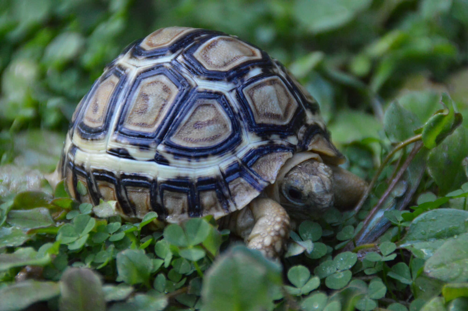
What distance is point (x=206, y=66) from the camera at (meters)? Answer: 0.126 meters.
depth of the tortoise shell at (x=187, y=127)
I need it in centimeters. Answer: The tortoise shell at (x=187, y=127) sits about 12.2 centimeters away.
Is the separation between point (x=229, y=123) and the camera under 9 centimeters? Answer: no
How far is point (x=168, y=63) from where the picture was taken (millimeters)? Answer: 127 millimeters or so.
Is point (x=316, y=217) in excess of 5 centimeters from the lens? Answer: yes
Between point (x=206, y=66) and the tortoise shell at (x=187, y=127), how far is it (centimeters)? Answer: I get 1.5 centimeters.
